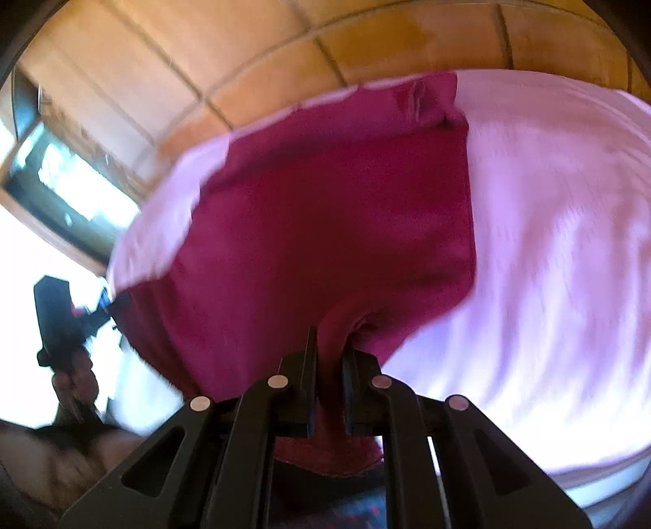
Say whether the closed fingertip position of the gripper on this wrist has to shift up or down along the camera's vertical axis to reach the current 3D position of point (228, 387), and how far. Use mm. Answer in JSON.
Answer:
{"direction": "down", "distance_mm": 66}

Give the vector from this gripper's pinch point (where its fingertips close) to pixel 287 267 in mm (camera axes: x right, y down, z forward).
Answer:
(-31, -39, 83)

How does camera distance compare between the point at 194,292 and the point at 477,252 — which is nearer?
the point at 477,252

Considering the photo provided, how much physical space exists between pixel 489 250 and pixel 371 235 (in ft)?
0.291

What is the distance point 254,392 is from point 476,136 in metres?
0.284

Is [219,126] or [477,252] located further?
[219,126]

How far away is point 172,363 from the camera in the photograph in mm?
229

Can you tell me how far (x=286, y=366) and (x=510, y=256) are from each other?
16.0 cm

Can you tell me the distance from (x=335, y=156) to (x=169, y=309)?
265 mm

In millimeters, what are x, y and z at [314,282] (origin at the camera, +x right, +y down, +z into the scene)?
(-6, 9, 190)

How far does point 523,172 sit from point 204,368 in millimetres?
355

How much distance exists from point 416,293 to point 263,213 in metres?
0.189

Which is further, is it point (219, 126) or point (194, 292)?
point (219, 126)

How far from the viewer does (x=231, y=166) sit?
1.234ft

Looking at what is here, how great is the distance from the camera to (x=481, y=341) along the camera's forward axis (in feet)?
0.414

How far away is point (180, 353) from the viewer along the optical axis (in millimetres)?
234

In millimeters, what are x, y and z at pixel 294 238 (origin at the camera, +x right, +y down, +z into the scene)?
(-25, -28, 223)

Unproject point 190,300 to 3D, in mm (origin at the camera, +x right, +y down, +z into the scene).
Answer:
(-155, 35, 263)

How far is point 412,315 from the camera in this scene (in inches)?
5.32

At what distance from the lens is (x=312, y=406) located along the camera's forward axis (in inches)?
2.69

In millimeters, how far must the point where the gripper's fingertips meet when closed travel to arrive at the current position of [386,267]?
65

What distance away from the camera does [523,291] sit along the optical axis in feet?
0.408

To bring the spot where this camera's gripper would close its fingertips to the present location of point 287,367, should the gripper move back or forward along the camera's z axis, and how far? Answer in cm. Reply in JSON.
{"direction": "back", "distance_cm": 4.3}

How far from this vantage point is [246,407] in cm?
6.2

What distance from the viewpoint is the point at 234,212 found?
0.972 feet

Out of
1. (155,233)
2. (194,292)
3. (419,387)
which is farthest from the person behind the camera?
(155,233)

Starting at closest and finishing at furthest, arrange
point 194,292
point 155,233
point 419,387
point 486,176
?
point 419,387 < point 486,176 < point 194,292 < point 155,233
